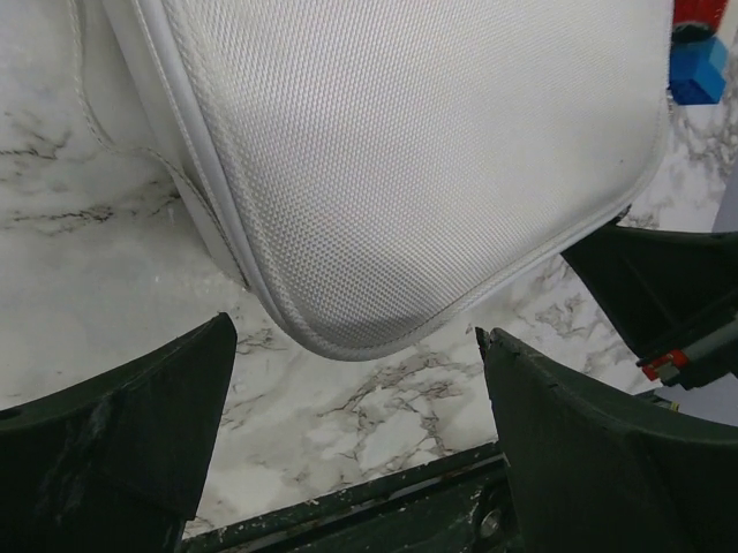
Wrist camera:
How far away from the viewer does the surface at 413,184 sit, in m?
Roughly 0.145 m.
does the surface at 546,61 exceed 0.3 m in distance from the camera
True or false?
False.
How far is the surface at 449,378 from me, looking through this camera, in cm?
Roughly 33.1 cm.
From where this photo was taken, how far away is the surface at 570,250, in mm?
Roughly 253 mm.
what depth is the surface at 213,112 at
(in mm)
Roughly 106 mm.
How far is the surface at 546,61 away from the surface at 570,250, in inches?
Roughly 4.7 in.
